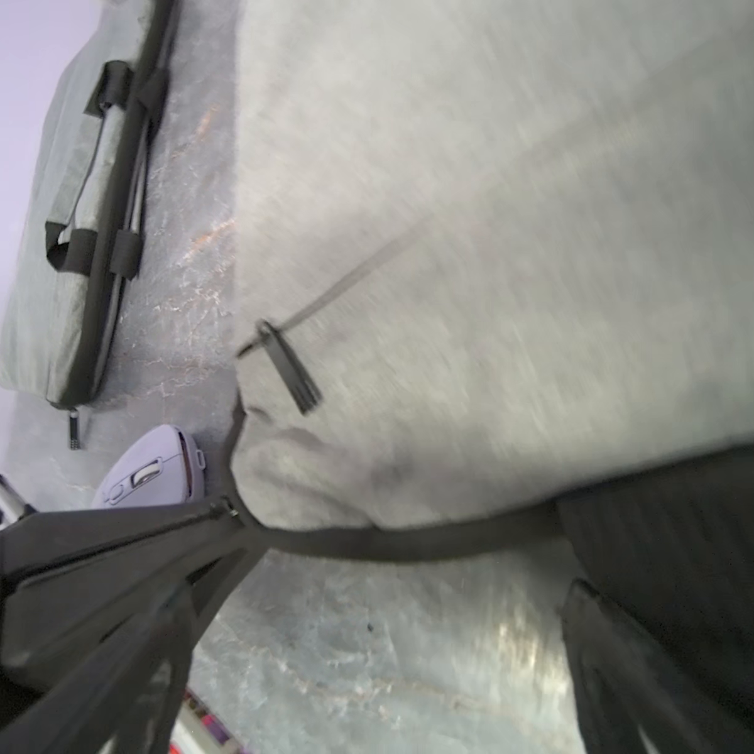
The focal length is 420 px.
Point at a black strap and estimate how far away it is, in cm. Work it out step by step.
Location: (129, 242)
Opposite edges: (122, 276), (131, 231)
Size in pixels = √((131 - 122)² + (276 - 231)²) = 46 px
Real size ≈ 3.7 cm
Distance = focal length × real size / size in pixels = 420 × 3.7 / 46 = 33.8 cm
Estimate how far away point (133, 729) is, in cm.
7.9
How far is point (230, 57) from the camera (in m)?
0.317
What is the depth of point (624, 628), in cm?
7.8
